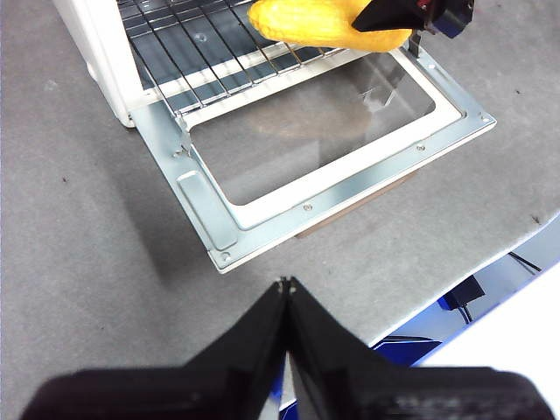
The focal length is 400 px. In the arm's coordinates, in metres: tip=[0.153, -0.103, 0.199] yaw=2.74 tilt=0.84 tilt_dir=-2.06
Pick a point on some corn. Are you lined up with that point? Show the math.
Corn: at (315, 20)
Going straight down, the gripper lands at: (263, 372)
Gap right in the picture ~ 0.033 m
Gap up in the picture ~ 0.250 m
Picture right, in the arm's axes = (cos(yaw), sin(yaw)) = (cos(2.74), sin(2.74)) = (-0.920, 0.391)
Picture up, in the arm's axes = (-sin(yaw), cos(yaw)) = (-0.391, -0.920)
Move = gap right * picture right + gap up * picture up = 0.033 * (-0.920, 0.391) + 0.250 * (-0.391, -0.920) = (-0.128, -0.217) m
New position = tip + move = (0.153, -0.103) + (-0.128, -0.217) = (0.025, -0.320) m
Distance to move = sqrt((-0.128)**2 + (-0.217)**2) = 0.252 m
Lined up (within 0.02 m)? 0.252 >= 0.02, so no
